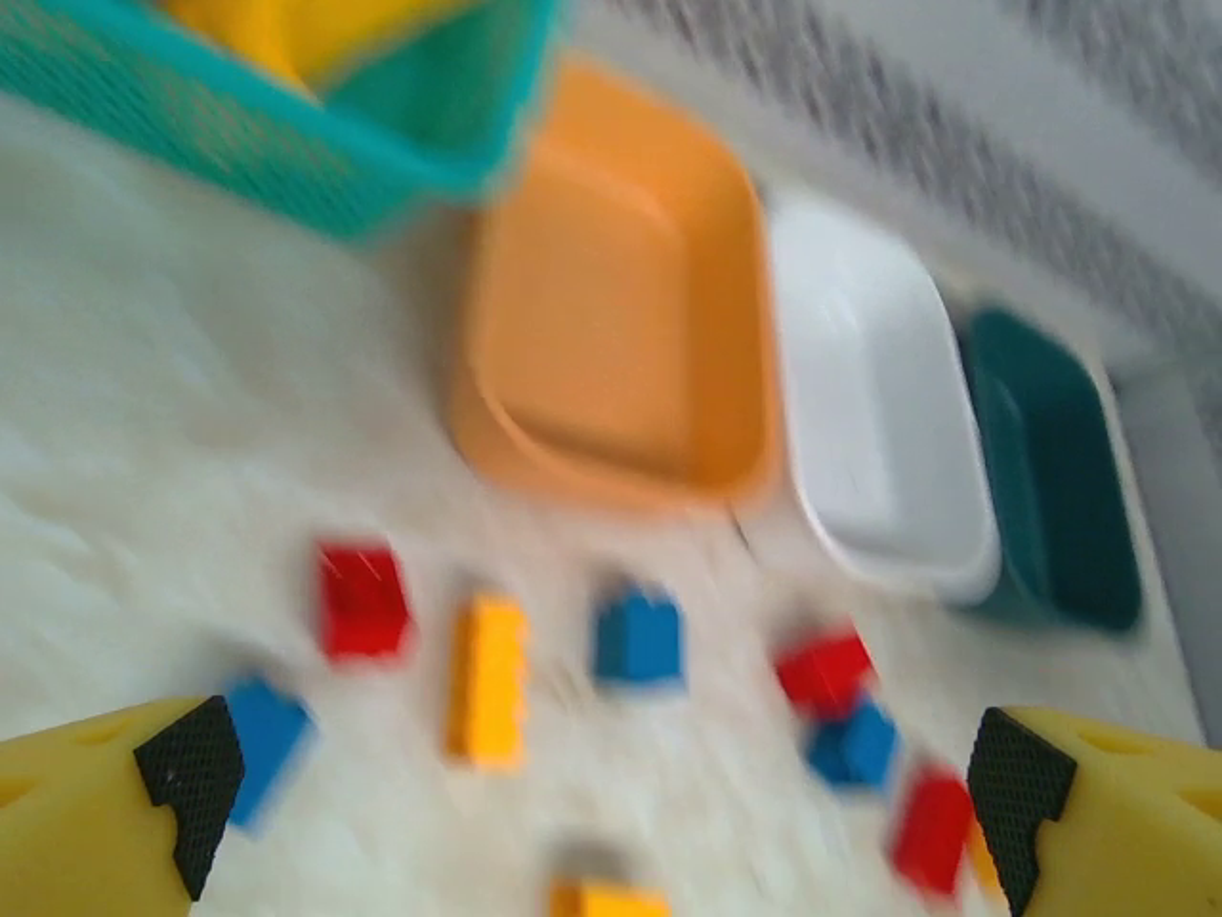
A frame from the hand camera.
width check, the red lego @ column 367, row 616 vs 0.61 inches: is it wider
Yep.
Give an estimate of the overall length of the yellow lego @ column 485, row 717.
Looks like 2.6 inches.
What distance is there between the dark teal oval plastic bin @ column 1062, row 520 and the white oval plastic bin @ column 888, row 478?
Looks like 7.1 inches.
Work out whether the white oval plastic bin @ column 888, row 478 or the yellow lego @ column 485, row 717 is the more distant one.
That's the white oval plastic bin.
